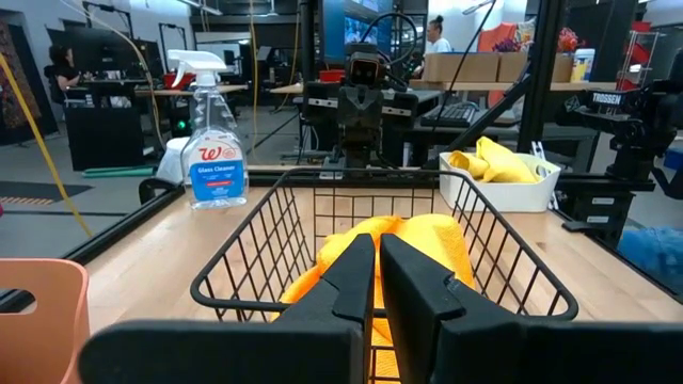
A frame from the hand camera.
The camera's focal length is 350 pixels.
Seen from the camera, the surface at (479, 82) lies at a depth of 2.49 m.
Seen from the camera, the surface at (576, 153) lies at a depth of 3.01 m.
Seen from the camera, the surface at (27, 139) lies at a depth of 5.12 m.
Seen from the camera, the surface at (337, 54) lies at a depth of 1.26 m.
Seen from the camera, the surface at (537, 195) lies at a depth of 0.61 m.
Seen from the camera, the surface at (349, 16) lies at a depth of 1.31 m.
